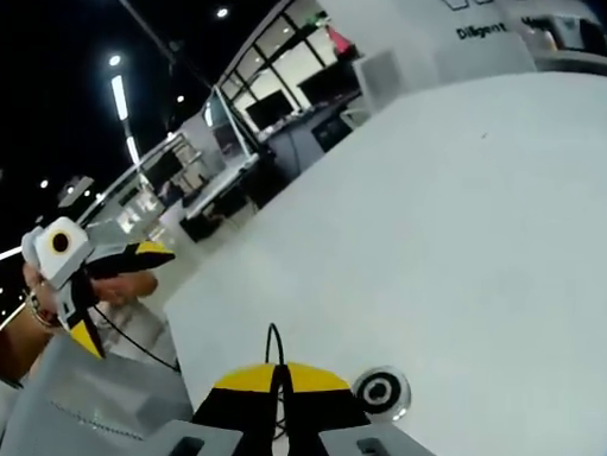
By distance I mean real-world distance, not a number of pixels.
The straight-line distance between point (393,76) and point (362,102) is 0.36 metres.
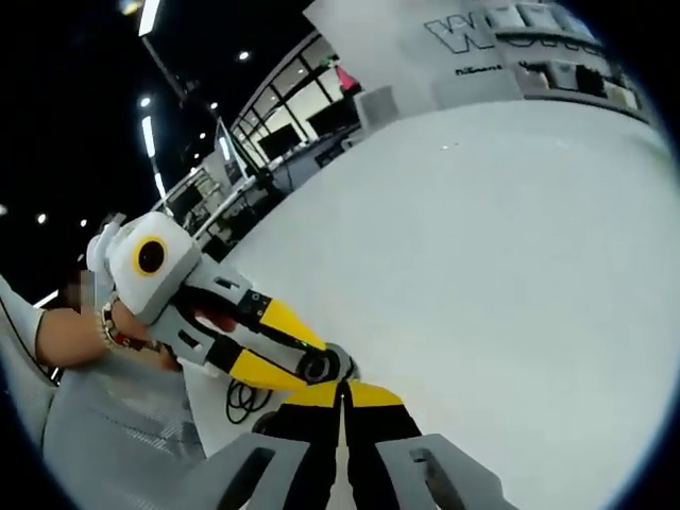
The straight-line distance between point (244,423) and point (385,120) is 1.82 metres.
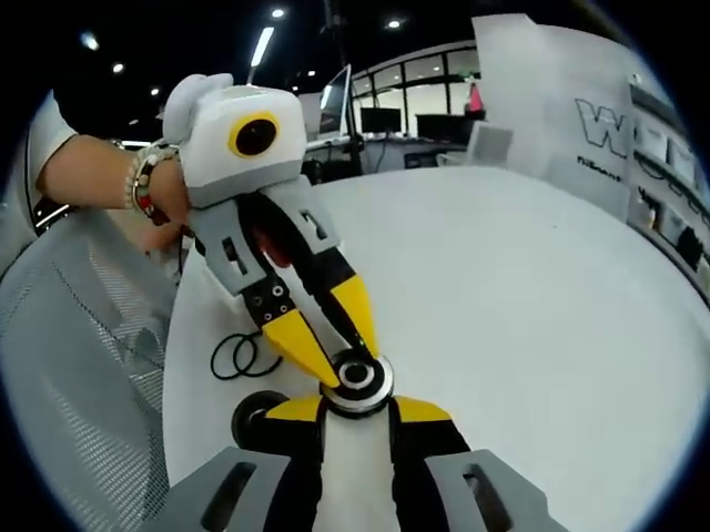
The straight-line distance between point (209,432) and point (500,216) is 0.47 metres.
